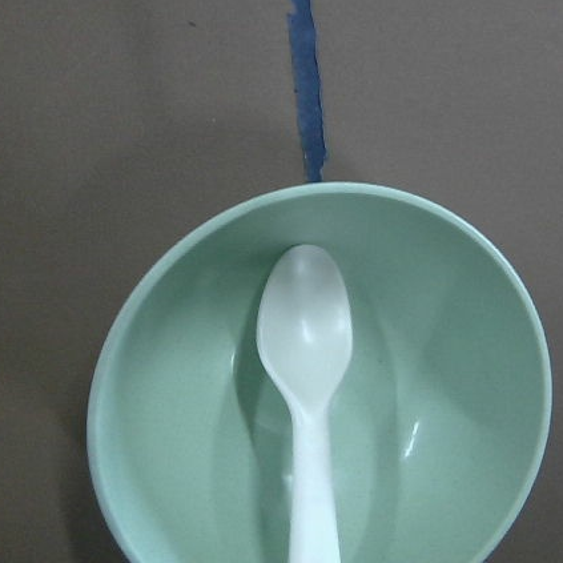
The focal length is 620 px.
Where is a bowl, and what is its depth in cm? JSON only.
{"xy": [173, 445], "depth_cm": 19.4}
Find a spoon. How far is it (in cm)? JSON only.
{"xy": [305, 338], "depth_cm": 20.3}
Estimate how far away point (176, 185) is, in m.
0.212
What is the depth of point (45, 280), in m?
0.206
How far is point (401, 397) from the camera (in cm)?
22.7
